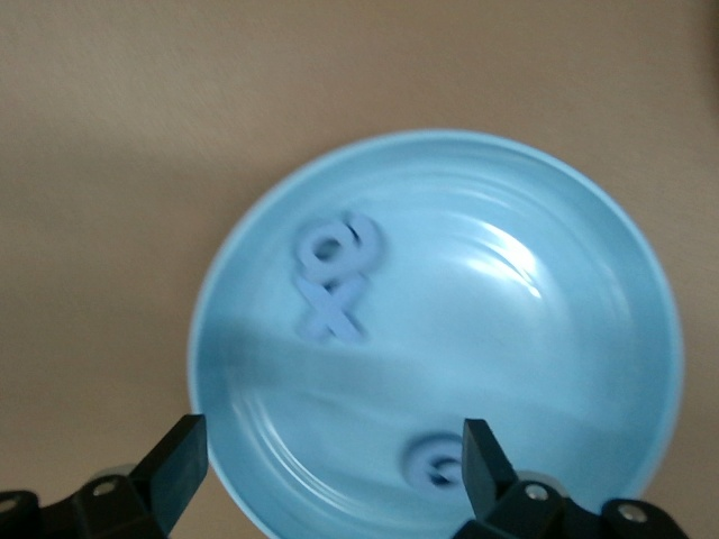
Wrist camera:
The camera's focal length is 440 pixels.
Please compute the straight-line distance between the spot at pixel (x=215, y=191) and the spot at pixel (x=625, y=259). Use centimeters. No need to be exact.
~17 cm
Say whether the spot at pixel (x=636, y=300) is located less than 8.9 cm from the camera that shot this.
no
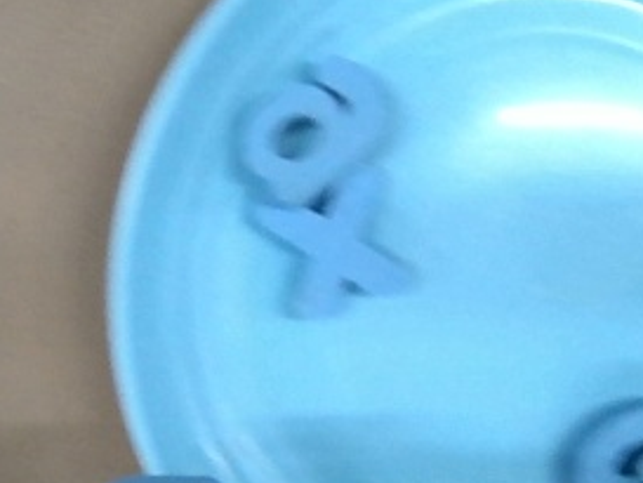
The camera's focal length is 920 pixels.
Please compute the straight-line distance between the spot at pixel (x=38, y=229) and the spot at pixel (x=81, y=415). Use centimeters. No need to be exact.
~5 cm
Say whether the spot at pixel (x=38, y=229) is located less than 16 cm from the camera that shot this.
no
